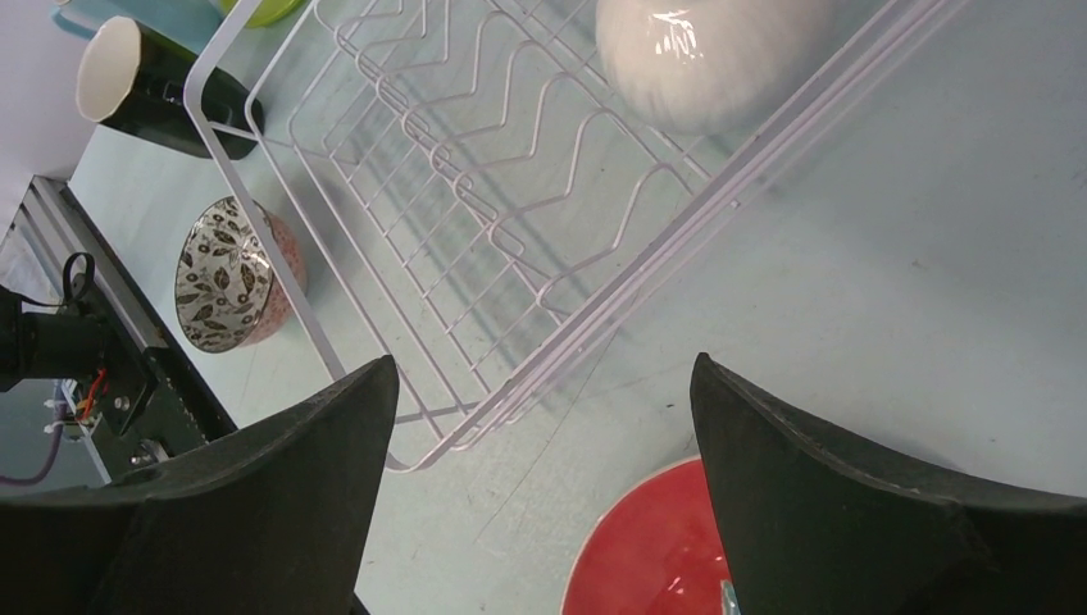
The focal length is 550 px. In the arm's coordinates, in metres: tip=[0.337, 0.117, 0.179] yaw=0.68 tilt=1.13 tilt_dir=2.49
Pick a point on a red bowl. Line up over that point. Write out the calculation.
Red bowl: pixel (650, 569)
Going straight down, the gripper lands at: (683, 389)
Gap right in the picture ≈ -0.018 m
Gap up in the picture ≈ -0.091 m
Picture right, in the arm's axes = (cos(yaw), sin(yaw)) = (cos(0.68), sin(0.68)) = (0.778, 0.629)
Picture up, in the arm's axes = (-sin(yaw), cos(yaw)) = (-0.629, 0.778)
Move = gap right × picture right + gap up × picture up = -0.018 × (0.778, 0.629) + (-0.091) × (-0.629, 0.778) = (0.043, -0.082) m
Target = tip + move = (0.337, 0.117) + (0.043, -0.082) = (0.380, 0.035) m
Length of the move = √(0.043² + (-0.082)²) = 0.093 m
Lined up already (within 0.02 m)? 0.093 ≥ 0.02, so no
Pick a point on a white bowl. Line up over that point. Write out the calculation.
White bowl: pixel (708, 58)
Going straight down, the gripper lands at: (683, 389)
Gap right in the picture ≈ 0.036 m
Gap up in the picture ≈ 0.137 m
Picture right, in the arm's axes = (cos(yaw), sin(yaw)) = (cos(0.68), sin(0.68)) = (0.778, 0.629)
Picture up, in the arm's axes = (-sin(yaw), cos(yaw)) = (-0.629, 0.778)
Move = gap right × picture right + gap up × picture up = 0.036 × (0.778, 0.629) + 0.137 × (-0.629, 0.778) = (-0.058, 0.129) m
Target = tip + move = (0.337, 0.117) + (-0.058, 0.129) = (0.279, 0.246) m
Length of the move = √((-0.058)² + 0.129²) = 0.141 m
Lined up already (within 0.02 m)? 0.141 ≥ 0.02, so no
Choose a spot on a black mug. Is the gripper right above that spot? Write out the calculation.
Black mug: pixel (133, 67)
Going straight down, the gripper lands at: (683, 389)
Gap right in the picture ≈ -0.357 m
Gap up in the picture ≈ 0.232 m
Picture right, in the arm's axes = (cos(yaw), sin(yaw)) = (cos(0.68), sin(0.68)) = (0.778, 0.629)
Picture up, in the arm's axes = (-sin(yaw), cos(yaw)) = (-0.629, 0.778)
Move = gap right × picture right + gap up × picture up = -0.357 × (0.778, 0.629) + 0.232 × (-0.629, 0.778) = (-0.424, -0.044) m
Target = tip + move = (0.337, 0.117) + (-0.424, -0.044) = (-0.087, 0.073) m
Length of the move = √((-0.424)² + (-0.044)²) = 0.426 m
Lined up (within 0.02 m)? 0.426 ≥ 0.02, so no
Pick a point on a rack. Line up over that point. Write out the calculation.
Rack: pixel (504, 210)
Going straight down, the gripper lands at: (683, 389)
Gap right in the picture ≈ -0.112 m
Gap up in the picture ≈ 0.119 m
Picture right, in the arm's axes = (cos(yaw), sin(yaw)) = (cos(0.68), sin(0.68)) = (0.778, 0.629)
Picture up, in the arm's axes = (-sin(yaw), cos(yaw)) = (-0.629, 0.778)
Move = gap right × picture right + gap up × picture up = -0.112 × (0.778, 0.629) + 0.119 × (-0.629, 0.778) = (-0.162, 0.022) m
Target = tip + move = (0.337, 0.117) + (-0.162, 0.022) = (0.175, 0.139) m
Length of the move = √((-0.162)² + 0.022²) = 0.163 m
Lined up already (within 0.02 m)? 0.163 ≥ 0.02, so no
